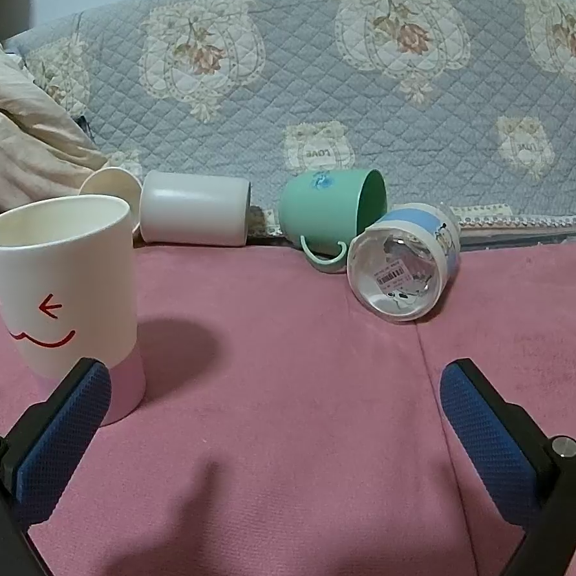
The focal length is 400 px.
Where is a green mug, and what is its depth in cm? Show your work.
Position in the image: (325, 208)
Edge pixels: (299, 247), (357, 169)
Span in pixels = √((357 - 299)² + (247 - 169)²) = 97 px
Actual span ≈ 9.2 cm
Distance from the camera = focal length · actual span / span in pixels = 400 · 9.2 / 97 = 37.9 cm
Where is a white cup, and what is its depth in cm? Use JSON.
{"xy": [59, 257], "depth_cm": 13.8}
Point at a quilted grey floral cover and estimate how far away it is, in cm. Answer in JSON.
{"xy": [501, 103], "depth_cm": 45.8}
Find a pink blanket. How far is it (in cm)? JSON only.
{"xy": [289, 490], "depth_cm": 15.3}
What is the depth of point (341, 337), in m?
0.274
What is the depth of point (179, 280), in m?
0.336
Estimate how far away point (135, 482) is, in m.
0.149
